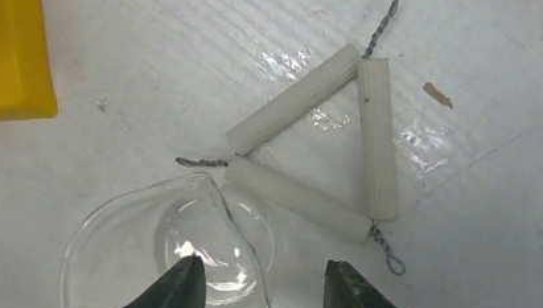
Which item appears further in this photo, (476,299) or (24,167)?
(24,167)

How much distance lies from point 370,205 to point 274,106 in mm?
50

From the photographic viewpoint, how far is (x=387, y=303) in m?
0.107

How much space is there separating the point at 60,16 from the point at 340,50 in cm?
10.7

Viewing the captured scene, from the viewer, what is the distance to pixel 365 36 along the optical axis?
0.208 m

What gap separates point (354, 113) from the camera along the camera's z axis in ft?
0.684

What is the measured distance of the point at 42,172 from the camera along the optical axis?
224mm

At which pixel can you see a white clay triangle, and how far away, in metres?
(320, 140), 0.210 metres

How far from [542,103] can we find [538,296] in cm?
6.9

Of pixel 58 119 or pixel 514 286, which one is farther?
pixel 58 119

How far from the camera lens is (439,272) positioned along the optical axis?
20.6cm

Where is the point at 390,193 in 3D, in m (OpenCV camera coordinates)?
(0.043, 0.014, 0.206)

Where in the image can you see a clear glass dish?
(126, 253)

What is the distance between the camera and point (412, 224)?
0.207 m

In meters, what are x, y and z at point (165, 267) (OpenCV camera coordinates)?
(-0.041, 0.045, 0.223)

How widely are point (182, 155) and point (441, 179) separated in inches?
3.76

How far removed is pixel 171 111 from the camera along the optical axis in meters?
0.217

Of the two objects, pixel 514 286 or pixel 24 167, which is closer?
pixel 514 286

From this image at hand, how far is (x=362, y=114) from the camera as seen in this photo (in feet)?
0.674
